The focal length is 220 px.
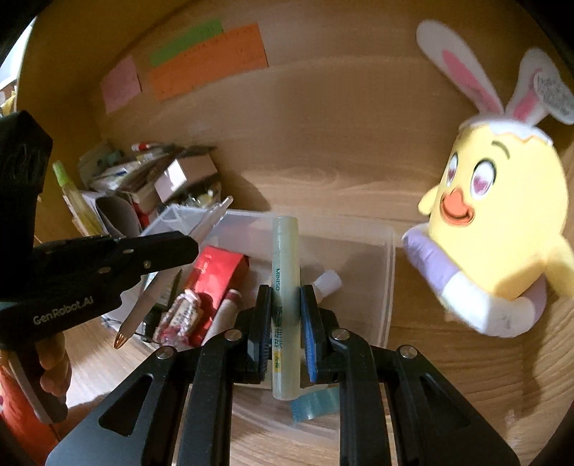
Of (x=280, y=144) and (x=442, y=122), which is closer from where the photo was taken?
(x=442, y=122)

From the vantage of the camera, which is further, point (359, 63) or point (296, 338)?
point (359, 63)

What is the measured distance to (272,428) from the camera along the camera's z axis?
12.6 centimetres

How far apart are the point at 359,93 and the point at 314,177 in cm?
12.8

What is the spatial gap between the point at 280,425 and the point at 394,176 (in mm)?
286

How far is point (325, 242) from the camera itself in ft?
0.658

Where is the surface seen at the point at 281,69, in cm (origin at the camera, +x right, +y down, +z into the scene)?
(-0.2, -19.3, 20.0)

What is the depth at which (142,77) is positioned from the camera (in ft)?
0.799

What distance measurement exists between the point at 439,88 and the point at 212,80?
0.277 m

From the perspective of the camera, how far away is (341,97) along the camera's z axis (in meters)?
0.202

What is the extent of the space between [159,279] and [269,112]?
226 mm

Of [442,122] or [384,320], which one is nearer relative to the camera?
[384,320]

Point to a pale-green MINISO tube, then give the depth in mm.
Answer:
(285, 287), 117 mm

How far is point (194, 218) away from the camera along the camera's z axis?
0.822 ft

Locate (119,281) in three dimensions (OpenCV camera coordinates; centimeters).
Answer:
(-7.6, 2.0, 8.1)

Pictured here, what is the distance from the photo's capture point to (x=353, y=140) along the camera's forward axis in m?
0.232

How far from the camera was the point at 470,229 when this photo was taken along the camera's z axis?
0.372 ft

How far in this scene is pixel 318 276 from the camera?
23.2cm
